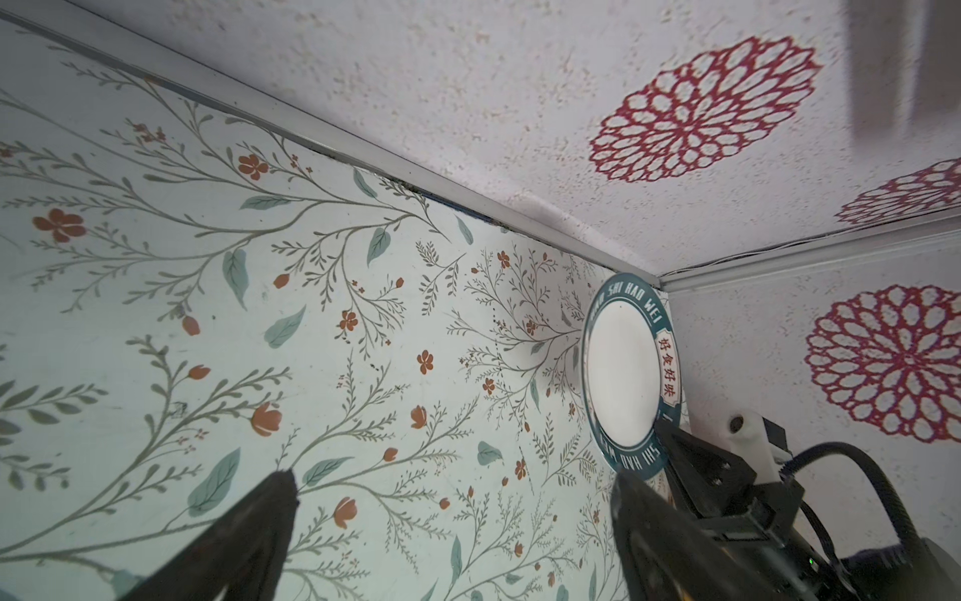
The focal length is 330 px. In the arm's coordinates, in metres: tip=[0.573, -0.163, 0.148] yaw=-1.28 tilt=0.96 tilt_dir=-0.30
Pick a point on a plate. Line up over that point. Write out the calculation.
Plate: at (628, 357)
Where the gripper would land: (298, 446)
Offset right in the picture ≈ 0.302 m
Offset up in the picture ≈ 0.064 m
Picture right, in the arm's axes = (cos(yaw), sin(yaw)) = (cos(-1.28), sin(-1.28)) = (0.287, -0.958)
Picture up, in the arm's axes = (-sin(yaw), cos(yaw)) = (0.958, 0.287)
Move = offset right × picture right + offset up × picture up = 0.302 × (0.287, -0.958) + 0.064 × (0.958, 0.287) = (0.148, -0.271) m
Goal = tip + move = (0.573, -0.163) + (0.148, -0.271) = (0.721, -0.434) m
Length of the move = √(0.148² + (-0.271)²) = 0.309 m
Lined up before moving (within 0.02 m)? 0.309 ≥ 0.02, so no
